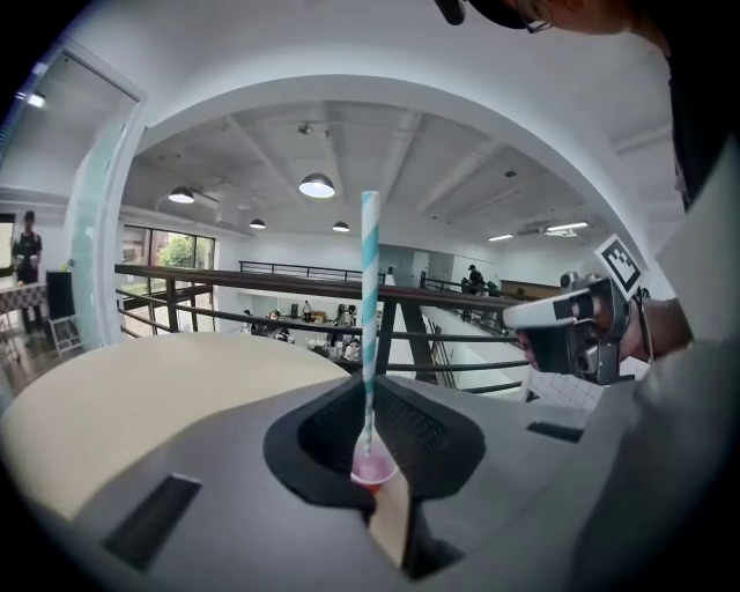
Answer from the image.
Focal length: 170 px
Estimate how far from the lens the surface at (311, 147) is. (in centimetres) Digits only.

300.9

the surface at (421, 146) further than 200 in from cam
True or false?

False.

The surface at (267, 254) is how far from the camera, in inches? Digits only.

261.1

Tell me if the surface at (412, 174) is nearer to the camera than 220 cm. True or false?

False.

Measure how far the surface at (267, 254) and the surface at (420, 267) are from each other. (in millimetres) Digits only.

6419

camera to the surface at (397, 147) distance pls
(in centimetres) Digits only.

297.6

